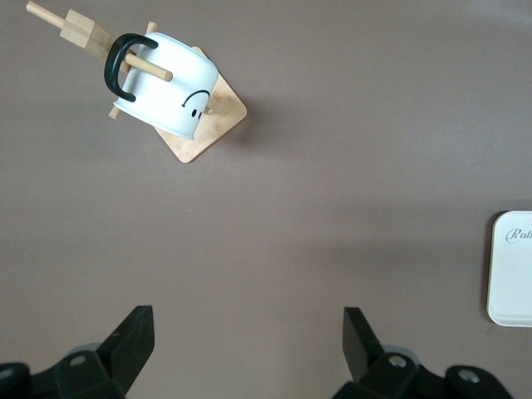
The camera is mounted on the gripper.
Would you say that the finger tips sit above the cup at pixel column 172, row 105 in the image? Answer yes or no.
No.
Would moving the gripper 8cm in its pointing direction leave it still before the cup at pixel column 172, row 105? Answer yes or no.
Yes.
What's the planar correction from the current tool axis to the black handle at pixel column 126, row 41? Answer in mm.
It's 120mm to the left and 198mm up.
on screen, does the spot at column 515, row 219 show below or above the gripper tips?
The spot at column 515, row 219 appears above the gripper tips in the photo.
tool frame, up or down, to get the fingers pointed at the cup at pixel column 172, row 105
It's up in the gripper's frame.
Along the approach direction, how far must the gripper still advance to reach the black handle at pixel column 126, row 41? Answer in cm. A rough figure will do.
That'd be 15cm.
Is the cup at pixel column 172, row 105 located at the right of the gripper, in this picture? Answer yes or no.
No.
